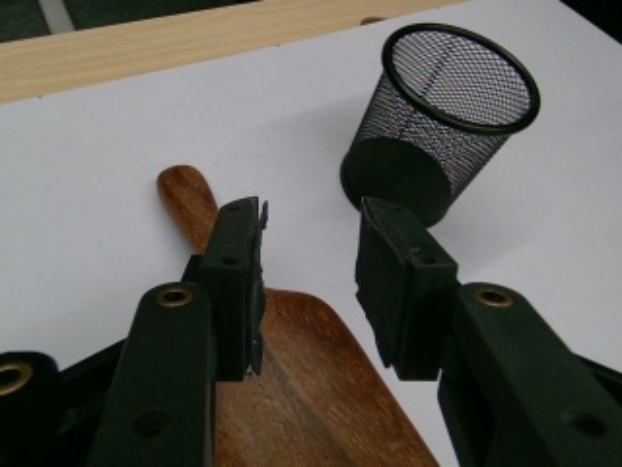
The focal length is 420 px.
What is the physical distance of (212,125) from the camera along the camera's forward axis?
1.014 ft

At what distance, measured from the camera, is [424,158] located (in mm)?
242

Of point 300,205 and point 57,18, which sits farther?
point 57,18

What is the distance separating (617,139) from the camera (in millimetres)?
407

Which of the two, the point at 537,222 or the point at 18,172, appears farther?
the point at 537,222

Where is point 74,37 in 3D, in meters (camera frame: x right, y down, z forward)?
(-0.207, -0.171, 0.354)

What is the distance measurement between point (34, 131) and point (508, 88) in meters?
0.304

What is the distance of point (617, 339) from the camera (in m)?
0.286

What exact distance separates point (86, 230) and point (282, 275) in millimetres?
121

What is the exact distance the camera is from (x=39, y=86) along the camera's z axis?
31.7 centimetres

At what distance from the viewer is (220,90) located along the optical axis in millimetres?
330

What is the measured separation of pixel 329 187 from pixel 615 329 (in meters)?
0.211

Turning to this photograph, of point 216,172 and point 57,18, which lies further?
point 57,18

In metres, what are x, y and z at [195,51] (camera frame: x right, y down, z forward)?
(-0.105, -0.165, 0.376)

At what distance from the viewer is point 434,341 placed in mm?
86

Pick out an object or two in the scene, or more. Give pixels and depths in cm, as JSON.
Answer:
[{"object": "wooden hairbrush", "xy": [300, 370], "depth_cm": 18.3}]

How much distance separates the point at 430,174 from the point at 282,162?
10.6 centimetres

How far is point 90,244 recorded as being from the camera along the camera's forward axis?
9.41 inches
